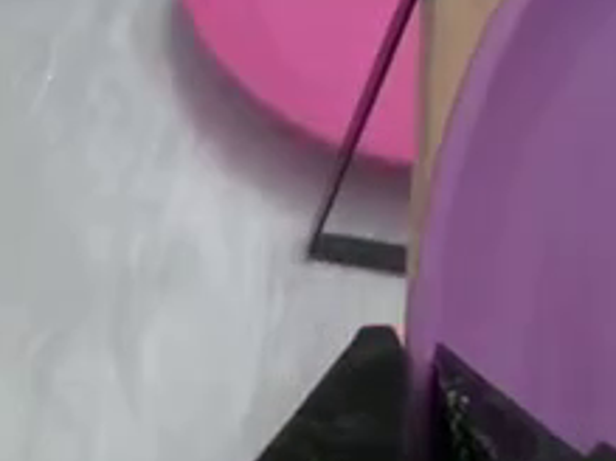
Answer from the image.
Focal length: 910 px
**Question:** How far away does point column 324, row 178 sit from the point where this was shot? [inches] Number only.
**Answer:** 13.6

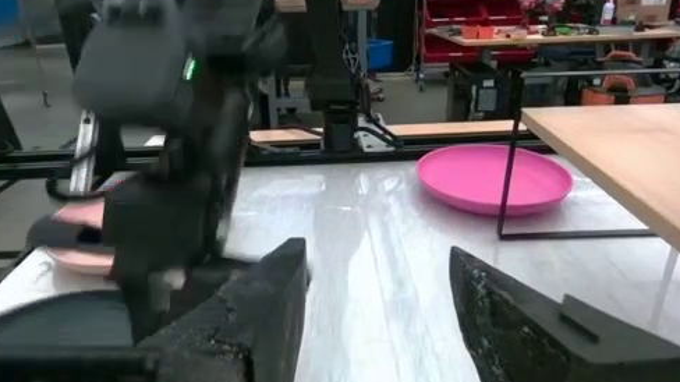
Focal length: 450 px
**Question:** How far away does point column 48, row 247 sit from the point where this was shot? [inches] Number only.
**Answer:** 11.1

